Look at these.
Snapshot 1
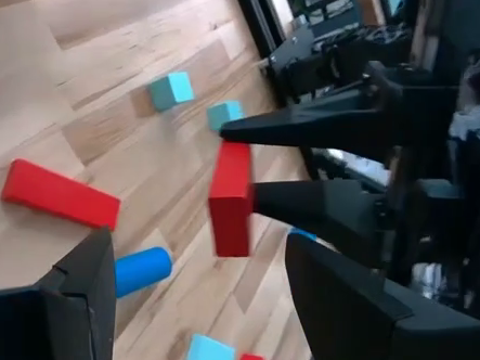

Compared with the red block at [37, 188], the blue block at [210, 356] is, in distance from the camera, farther.
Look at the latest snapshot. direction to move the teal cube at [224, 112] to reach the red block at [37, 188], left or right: left
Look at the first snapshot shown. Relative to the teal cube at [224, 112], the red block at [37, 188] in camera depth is closer.
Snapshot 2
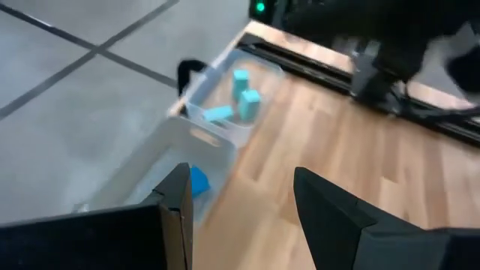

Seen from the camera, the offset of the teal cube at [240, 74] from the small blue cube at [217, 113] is 4.8 centimetres right, 8.2 centimetres up and 0.8 centimetres forward.
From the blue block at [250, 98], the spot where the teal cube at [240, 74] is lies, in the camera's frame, 1.9 centimetres left, 5.6 centimetres up and 3.5 centimetres forward.
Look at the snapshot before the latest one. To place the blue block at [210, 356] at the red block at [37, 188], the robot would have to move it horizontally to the left in the image.
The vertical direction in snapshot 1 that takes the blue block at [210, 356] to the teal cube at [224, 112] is up.
